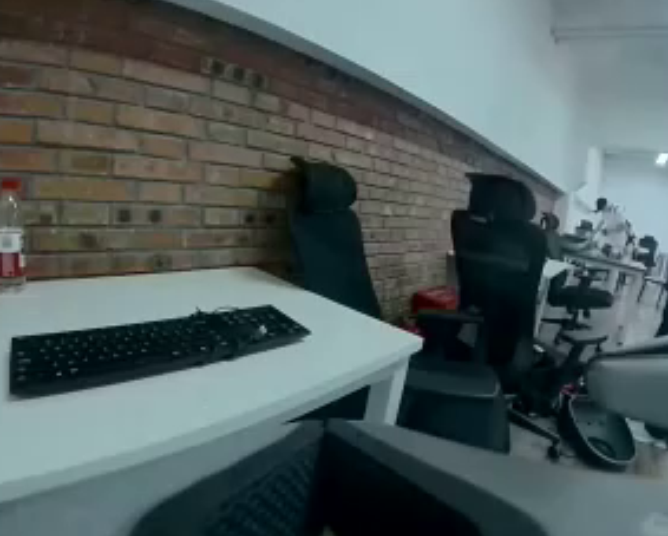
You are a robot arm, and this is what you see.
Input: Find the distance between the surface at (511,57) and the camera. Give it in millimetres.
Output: About 1915 millimetres from the camera.
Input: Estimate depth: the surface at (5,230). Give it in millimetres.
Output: The surface at (5,230) sits about 524 millimetres away.
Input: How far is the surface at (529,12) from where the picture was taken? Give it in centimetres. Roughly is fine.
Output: Roughly 209 centimetres from the viewpoint.
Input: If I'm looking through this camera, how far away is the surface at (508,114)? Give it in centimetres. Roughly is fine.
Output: I'd say 203 centimetres.
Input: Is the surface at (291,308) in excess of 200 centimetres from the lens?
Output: no
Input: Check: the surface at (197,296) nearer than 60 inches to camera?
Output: yes
